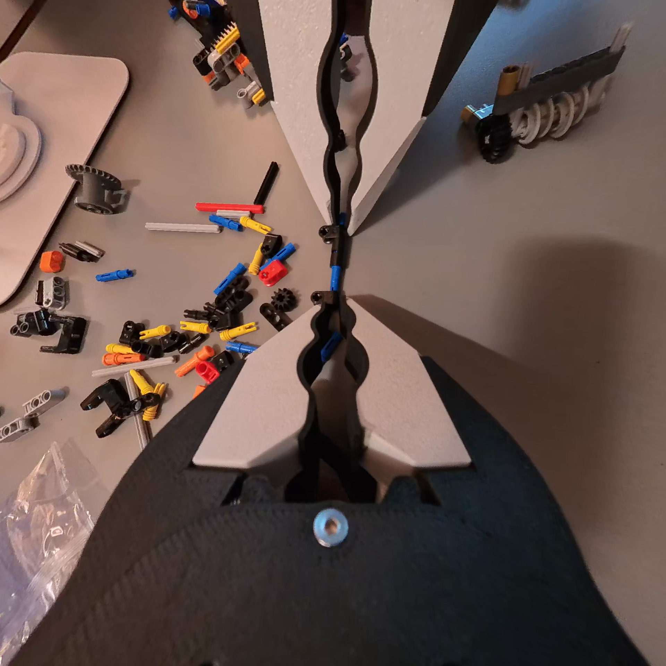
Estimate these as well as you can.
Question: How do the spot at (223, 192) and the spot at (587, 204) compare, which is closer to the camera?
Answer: spot at (587, 204)

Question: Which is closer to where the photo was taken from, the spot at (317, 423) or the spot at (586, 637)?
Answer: spot at (586, 637)

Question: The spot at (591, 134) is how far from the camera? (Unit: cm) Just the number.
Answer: 14.7

